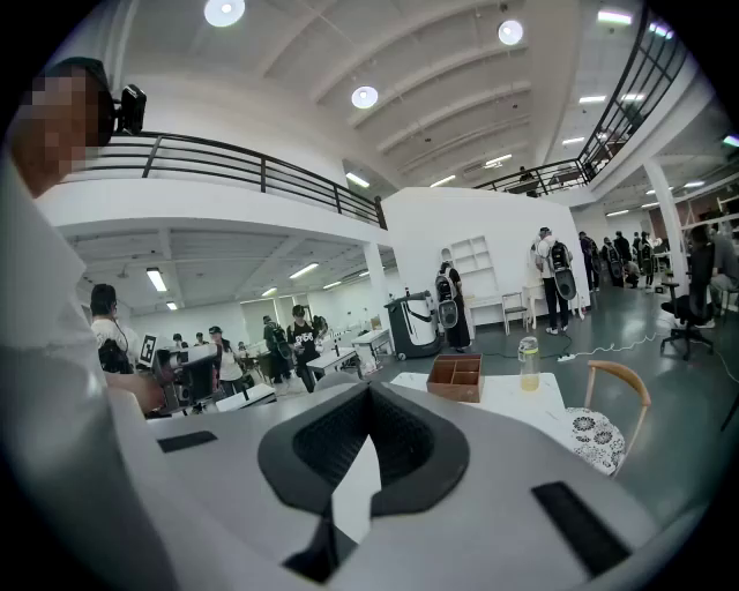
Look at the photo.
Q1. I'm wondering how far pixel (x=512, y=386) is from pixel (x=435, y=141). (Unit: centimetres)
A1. 724.4 cm

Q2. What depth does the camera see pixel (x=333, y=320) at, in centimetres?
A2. 738.3 cm

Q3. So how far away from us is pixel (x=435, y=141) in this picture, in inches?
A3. 180.8 in

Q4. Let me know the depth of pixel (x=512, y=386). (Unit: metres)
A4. 0.486 m

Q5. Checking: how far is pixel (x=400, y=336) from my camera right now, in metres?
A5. 2.872 m

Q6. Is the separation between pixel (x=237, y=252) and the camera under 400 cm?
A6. yes

